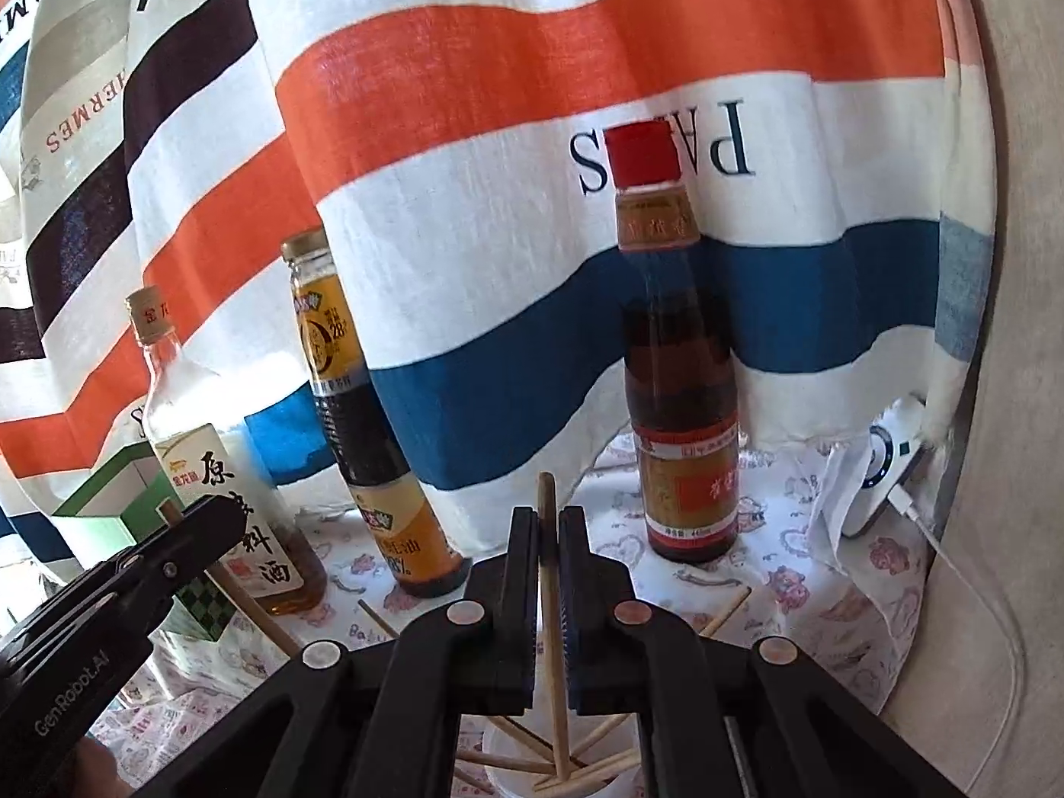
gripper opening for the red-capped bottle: 5.5 centimeters
